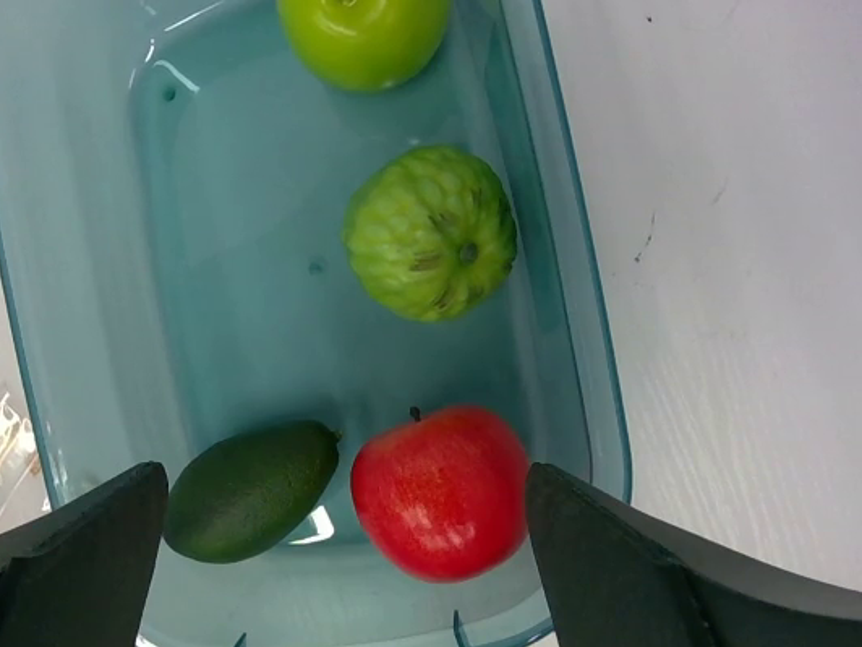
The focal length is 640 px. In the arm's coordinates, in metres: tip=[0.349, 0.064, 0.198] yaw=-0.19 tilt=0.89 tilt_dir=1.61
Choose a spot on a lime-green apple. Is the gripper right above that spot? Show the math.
Lime-green apple: at (363, 29)
Spot straight below the gripper: (422, 439)
Gap right in the picture ≈ -0.024 m
Gap up in the picture ≈ 0.172 m
Picture right, in the arm's axes = (cos(yaw), sin(yaw)) = (cos(-0.19), sin(-0.19)) = (0.982, -0.189)
Picture up, in the arm's axes = (-sin(yaw), cos(yaw)) = (0.189, 0.982)
Move = gap right × picture right + gap up × picture up = -0.024 × (0.982, -0.189) + 0.172 × (0.189, 0.982) = (0.009, 0.173) m
Goal = tip + move = (0.349, 0.064) + (0.009, 0.173) = (0.358, 0.237) m
Distance to move = √(0.009² + 0.173²) = 0.173 m
Lined up (within 0.02 m)? 0.173 ≥ 0.02, so no
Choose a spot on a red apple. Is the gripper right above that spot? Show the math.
Red apple: at (441, 492)
Spot straight below the gripper: (422, 439)
Gap right in the picture ≈ 0.008 m
Gap up in the picture ≈ -0.020 m
Picture right, in the arm's axes = (cos(yaw), sin(yaw)) = (cos(-0.19), sin(-0.19)) = (0.982, -0.189)
Picture up, in the arm's axes = (-sin(yaw), cos(yaw)) = (0.189, 0.982)
Move = gap right × picture right + gap up × picture up = 0.008 × (0.982, -0.189) + (-0.020) × (0.189, 0.982) = (0.004, -0.021) m
Goal = tip + move = (0.349, 0.064) + (0.004, -0.021) = (0.353, 0.043) m
Distance to move = √(0.004² + (-0.021)²) = 0.021 m
Lined up (within 0.02 m)? 0.021 ≥ 0.02, so no
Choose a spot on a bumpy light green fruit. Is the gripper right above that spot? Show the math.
Bumpy light green fruit: at (433, 232)
Spot straight below the gripper: (422, 439)
Gap right in the picture ≈ 0.006 m
Gap up in the picture ≈ 0.083 m
Picture right, in the arm's axes = (cos(yaw), sin(yaw)) = (cos(-0.19), sin(-0.19)) = (0.982, -0.189)
Picture up, in the arm's axes = (-sin(yaw), cos(yaw)) = (0.189, 0.982)
Move = gap right × picture right + gap up × picture up = 0.006 × (0.982, -0.189) + 0.083 × (0.189, 0.982) = (0.022, 0.080) m
Goal = tip + move = (0.349, 0.064) + (0.022, 0.080) = (0.371, 0.144) m
Distance to move = √(0.022² + 0.080²) = 0.083 m
Lined up (within 0.02 m)? 0.083 ≥ 0.02, so no
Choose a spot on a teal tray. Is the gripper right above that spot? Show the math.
Teal tray: at (579, 292)
Spot straight below the gripper: (422, 439)
Gap right in the picture ≈ 0.059 m
Gap up in the picture ≈ 0.056 m
Picture right, in the arm's axes = (cos(yaw), sin(yaw)) = (cos(-0.19), sin(-0.19)) = (0.982, -0.189)
Picture up, in the arm's axes = (-sin(yaw), cos(yaw)) = (0.189, 0.982)
Move = gap right × picture right + gap up × picture up = 0.059 × (0.982, -0.189) + 0.056 × (0.189, 0.982) = (0.069, 0.044) m
Goal = tip + move = (0.349, 0.064) + (0.069, 0.044) = (0.418, 0.108) m
Distance to move = √(0.069² + 0.044²) = 0.082 m
Lined up (within 0.02 m)? 0.082 ≥ 0.02, so no
